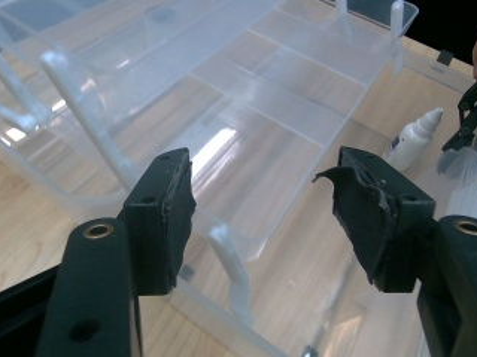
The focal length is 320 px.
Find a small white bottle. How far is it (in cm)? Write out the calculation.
Pixel: (415, 137)
Endpoints: (403, 126), (427, 146)
Apparent size = √((427 - 403)² + (146 - 126)²) = 31 px
Actual size ≈ 3.1 cm
Depth = focal length · actual size / apparent size = 320 · 3.1 / 31 = 32.0 cm
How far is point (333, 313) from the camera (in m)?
0.274
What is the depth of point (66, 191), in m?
0.297
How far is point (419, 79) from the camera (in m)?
0.484
